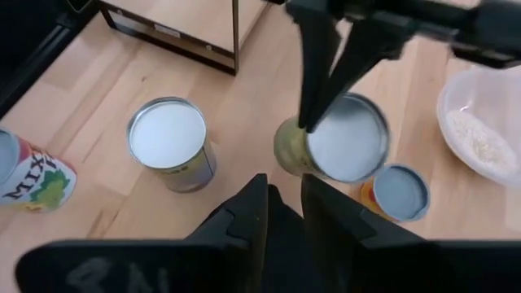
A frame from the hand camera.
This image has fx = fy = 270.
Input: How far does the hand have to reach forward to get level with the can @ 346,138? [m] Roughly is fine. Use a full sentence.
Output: Only counting the approach direction, the can @ 346,138 is forward of the fingertip plane by 0.09 m.
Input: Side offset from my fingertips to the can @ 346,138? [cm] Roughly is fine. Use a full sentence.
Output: Laterally, the can @ 346,138 lies away from the gripper tips by 5 cm to the right.
